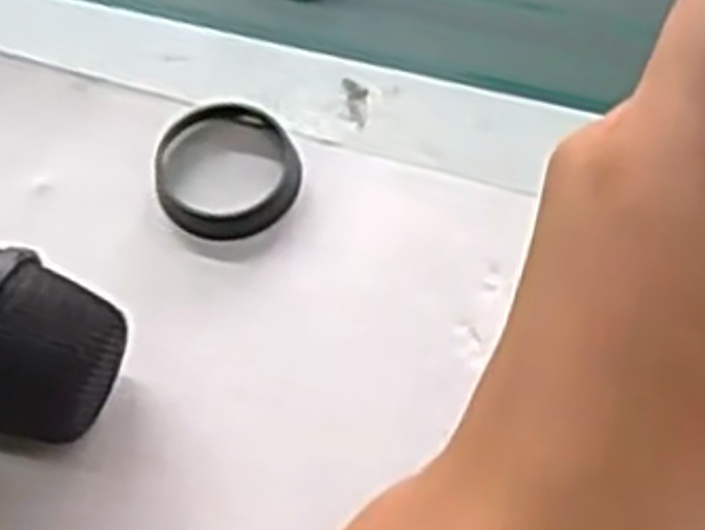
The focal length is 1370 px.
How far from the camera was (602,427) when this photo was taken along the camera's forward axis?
9.39 inches

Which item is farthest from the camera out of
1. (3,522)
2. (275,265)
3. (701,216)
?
(275,265)

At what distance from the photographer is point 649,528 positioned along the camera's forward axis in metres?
0.241

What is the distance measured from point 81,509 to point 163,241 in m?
0.086

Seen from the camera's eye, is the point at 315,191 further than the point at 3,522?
Yes

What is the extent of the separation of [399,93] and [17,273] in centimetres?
14.3

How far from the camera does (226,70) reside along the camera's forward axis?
450mm

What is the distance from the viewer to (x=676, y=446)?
0.239m

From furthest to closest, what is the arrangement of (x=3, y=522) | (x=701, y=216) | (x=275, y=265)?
1. (x=275, y=265)
2. (x=3, y=522)
3. (x=701, y=216)

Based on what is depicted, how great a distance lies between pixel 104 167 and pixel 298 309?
0.259 feet

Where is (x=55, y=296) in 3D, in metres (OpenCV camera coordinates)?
(-0.077, 0.008, 0.368)

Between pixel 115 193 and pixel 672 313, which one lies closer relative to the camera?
pixel 672 313

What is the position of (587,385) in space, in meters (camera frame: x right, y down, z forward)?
(0.041, 0.021, 0.239)

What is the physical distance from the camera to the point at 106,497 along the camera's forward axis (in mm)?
376

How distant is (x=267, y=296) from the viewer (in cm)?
40.7

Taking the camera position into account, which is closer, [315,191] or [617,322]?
[617,322]

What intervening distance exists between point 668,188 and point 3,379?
0.192 metres

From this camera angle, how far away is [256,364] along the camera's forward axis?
39.6 centimetres

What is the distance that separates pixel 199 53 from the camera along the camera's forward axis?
17.93 inches

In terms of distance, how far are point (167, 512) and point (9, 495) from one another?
4.1 cm

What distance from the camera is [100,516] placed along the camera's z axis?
373 millimetres

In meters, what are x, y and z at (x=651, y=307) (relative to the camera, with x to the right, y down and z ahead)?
(0.052, 0.007, 0.236)
